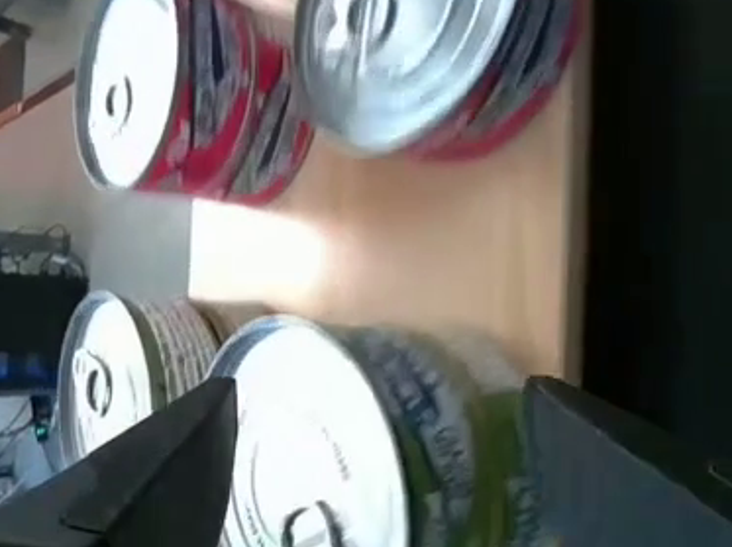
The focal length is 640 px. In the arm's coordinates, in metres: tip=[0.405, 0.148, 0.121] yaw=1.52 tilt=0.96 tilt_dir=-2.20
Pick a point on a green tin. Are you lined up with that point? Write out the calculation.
Green tin: pixel (366, 479)
Spot straight below the gripper: (680, 393)
Error right in the picture ≈ -0.021 m
Error up in the picture ≈ -0.016 m
Picture right, in the arm's axes = (cos(yaw), sin(yaw)) = (cos(1.52), sin(1.52)) = (0.051, 0.999)
Picture up, in the arm's axes = (-sin(yaw), cos(yaw)) = (-0.999, 0.051)
Move = error right × picture right + error up × picture up = -0.021 × (0.051, 0.999) + (-0.016) × (-0.999, 0.051) = (0.015, -0.022) m
New position = tip + move = (0.405, 0.148) + (0.015, -0.022) = (0.420, 0.126) m
Distance to move = √(0.015² + (-0.022)²) = 0.027 m
Lined up (within 0.02 m)? 0.027 ≥ 0.02, so no
